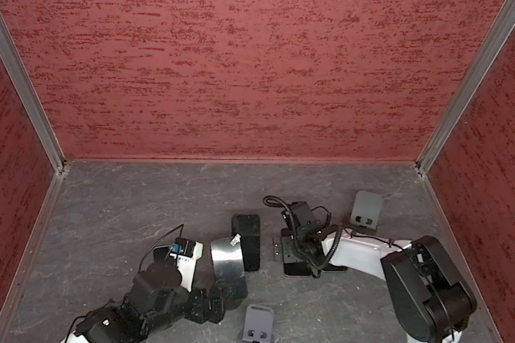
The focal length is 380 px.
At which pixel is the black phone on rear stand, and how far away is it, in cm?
(249, 227), 94.0 cm
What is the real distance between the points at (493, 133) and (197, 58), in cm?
77.3
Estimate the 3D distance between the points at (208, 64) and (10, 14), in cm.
47.9
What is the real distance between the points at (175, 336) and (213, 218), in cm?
35.0
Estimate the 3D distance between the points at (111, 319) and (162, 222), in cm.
52.8
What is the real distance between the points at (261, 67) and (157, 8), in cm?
29.3
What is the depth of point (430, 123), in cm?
115.6
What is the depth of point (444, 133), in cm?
115.8
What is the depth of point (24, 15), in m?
0.905
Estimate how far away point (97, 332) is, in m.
0.549
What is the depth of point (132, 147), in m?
1.224
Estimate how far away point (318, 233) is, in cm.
76.2
